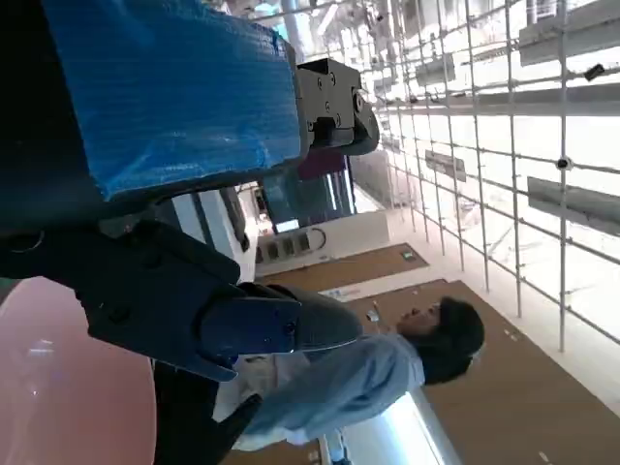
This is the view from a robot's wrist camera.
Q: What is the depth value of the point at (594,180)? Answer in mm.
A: Around 2552 millimeters
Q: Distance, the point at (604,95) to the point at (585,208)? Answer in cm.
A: Around 76 centimeters
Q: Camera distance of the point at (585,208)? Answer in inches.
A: Around 104 inches
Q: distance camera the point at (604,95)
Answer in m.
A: Around 2.32 meters
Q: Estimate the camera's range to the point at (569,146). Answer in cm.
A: Around 268 centimeters
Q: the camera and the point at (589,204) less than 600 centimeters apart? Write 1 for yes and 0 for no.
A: 1
